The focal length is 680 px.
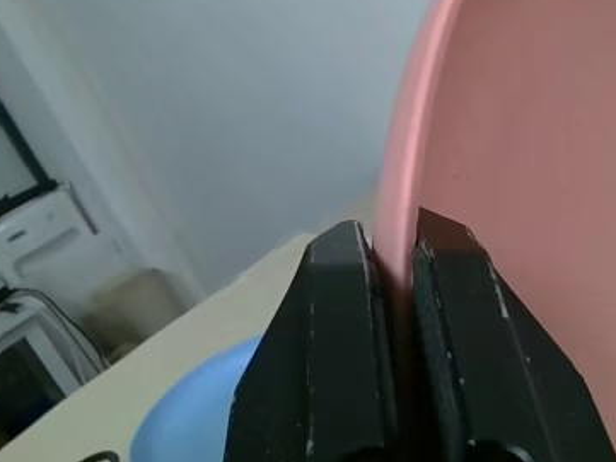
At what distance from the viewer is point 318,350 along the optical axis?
0.218 ft

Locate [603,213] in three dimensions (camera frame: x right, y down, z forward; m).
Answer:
(0.060, -0.004, 0.134)

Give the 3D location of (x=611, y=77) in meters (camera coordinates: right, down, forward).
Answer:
(0.064, -0.032, 0.138)

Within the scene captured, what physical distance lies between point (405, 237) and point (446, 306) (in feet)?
0.04

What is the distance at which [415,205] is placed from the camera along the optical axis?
81 millimetres

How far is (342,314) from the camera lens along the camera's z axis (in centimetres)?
6.9

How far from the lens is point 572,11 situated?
129mm

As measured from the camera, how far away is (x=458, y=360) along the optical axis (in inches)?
2.61

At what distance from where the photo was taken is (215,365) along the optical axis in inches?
25.76

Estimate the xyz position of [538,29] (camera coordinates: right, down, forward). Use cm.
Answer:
(4.3, -3.8, 12.3)

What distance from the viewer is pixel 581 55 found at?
0.13m

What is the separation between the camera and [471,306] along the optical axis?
0.232ft

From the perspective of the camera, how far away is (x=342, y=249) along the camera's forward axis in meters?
0.08
